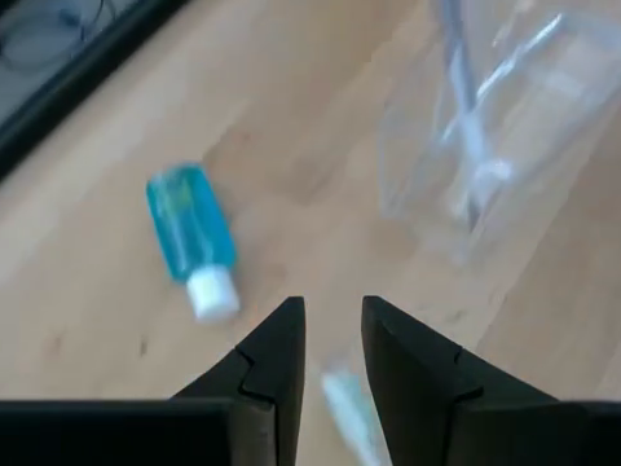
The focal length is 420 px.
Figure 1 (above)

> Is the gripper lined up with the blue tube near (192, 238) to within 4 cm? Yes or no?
No.
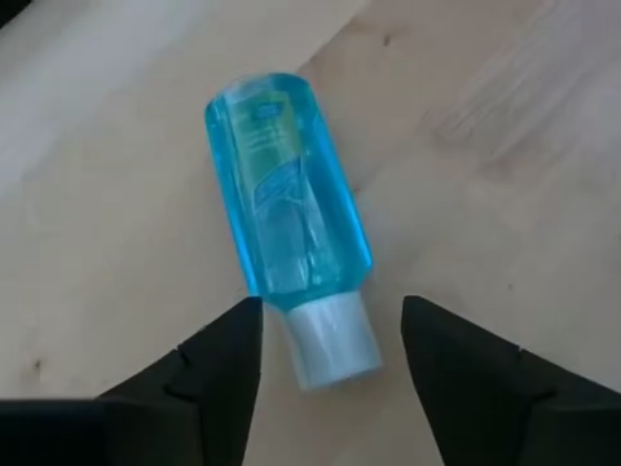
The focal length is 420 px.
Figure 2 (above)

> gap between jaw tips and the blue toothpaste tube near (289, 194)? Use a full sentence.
Distance from the claw tips to the blue toothpaste tube near (289, 194) is estimated at 3.2 cm.
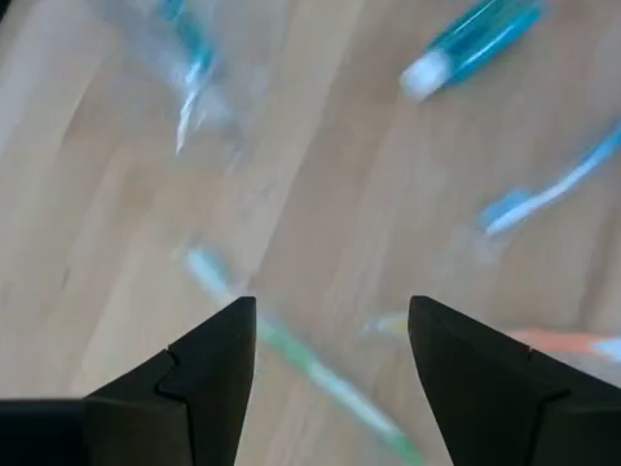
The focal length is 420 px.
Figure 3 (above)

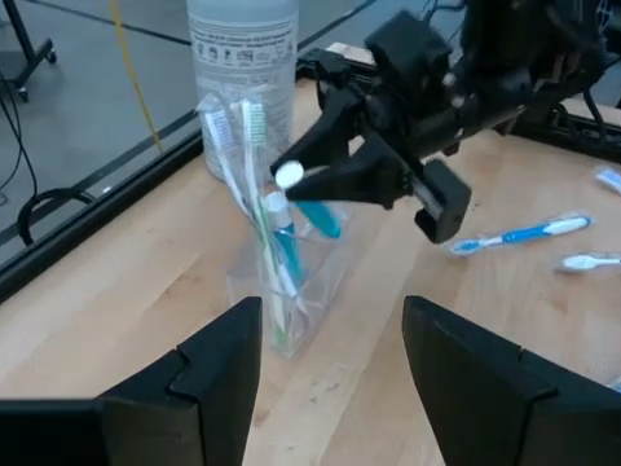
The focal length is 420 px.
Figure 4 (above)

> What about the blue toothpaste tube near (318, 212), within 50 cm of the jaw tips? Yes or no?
Yes.
